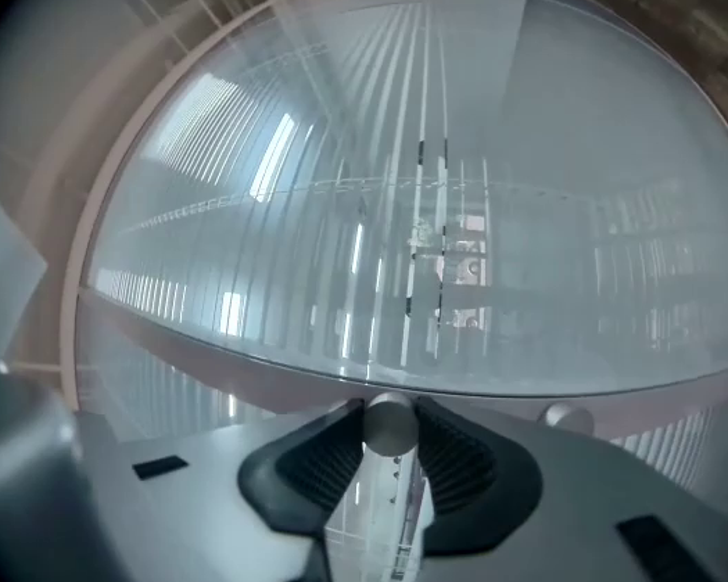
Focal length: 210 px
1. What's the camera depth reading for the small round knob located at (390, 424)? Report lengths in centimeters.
10.2
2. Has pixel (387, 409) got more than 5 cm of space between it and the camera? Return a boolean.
true
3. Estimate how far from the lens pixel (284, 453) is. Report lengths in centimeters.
4.9
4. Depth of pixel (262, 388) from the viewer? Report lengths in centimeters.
12.4
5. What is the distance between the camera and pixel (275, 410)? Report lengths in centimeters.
12.0
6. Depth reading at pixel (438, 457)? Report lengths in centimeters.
7.4
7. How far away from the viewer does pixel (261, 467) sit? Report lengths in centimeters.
4.3
